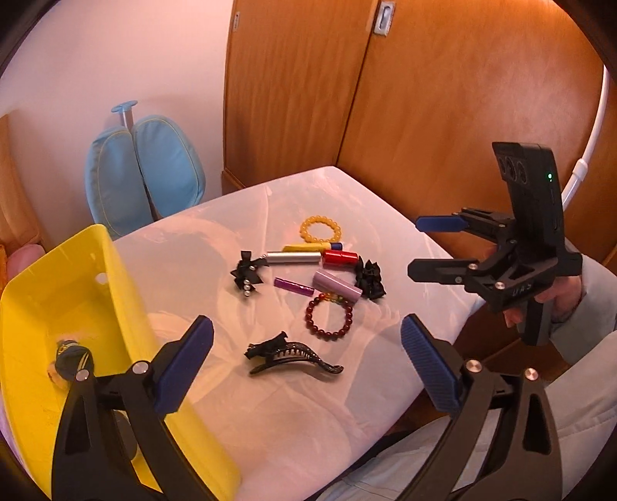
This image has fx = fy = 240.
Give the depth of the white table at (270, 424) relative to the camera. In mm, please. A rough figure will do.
212 millimetres
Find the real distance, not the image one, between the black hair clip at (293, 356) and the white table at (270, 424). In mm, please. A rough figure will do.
89 millimetres
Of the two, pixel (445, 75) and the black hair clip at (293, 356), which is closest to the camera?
the black hair clip at (293, 356)
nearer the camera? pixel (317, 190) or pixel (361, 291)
pixel (361, 291)
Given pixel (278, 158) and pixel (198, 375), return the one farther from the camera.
pixel (278, 158)
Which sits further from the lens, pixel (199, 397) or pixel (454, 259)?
pixel (199, 397)
